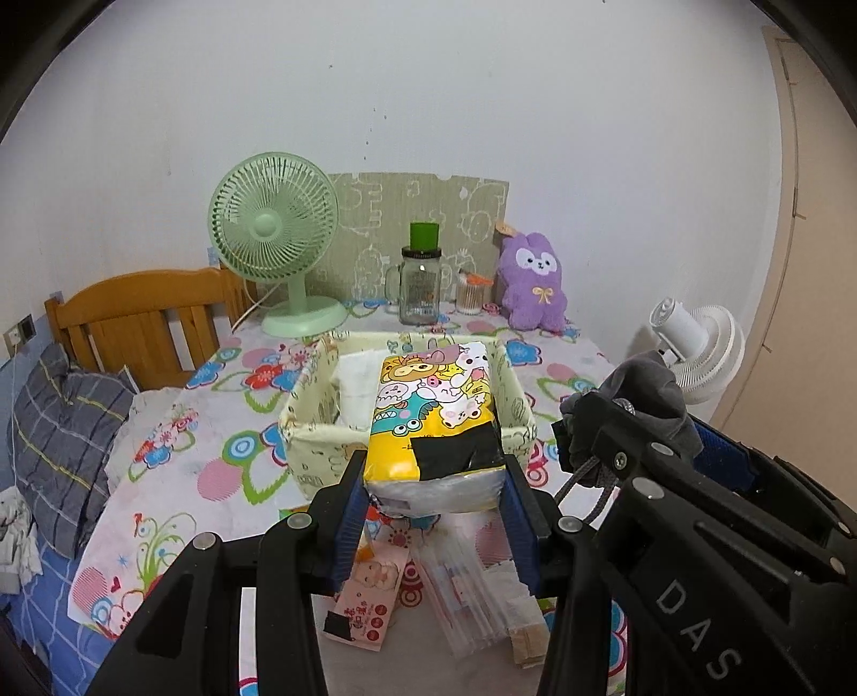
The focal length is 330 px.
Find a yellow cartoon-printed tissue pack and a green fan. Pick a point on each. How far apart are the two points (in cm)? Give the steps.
Yellow cartoon-printed tissue pack: at (435, 450), depth ≈ 10.8 cm
Green fan: at (272, 211), depth ≈ 39.3 cm
Difference in the image plane ≈ 34.8 cm
Depth difference = 39.3 - 10.8 = 28.5 cm
Total distance = √(difference in the image plane² + depth difference²) = √(34.8² + 28.5²) = 45.0 cm
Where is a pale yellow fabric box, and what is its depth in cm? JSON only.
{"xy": [320, 448], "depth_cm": 22.9}
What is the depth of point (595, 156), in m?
0.565
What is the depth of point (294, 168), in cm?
37.7
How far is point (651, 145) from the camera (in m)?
0.537
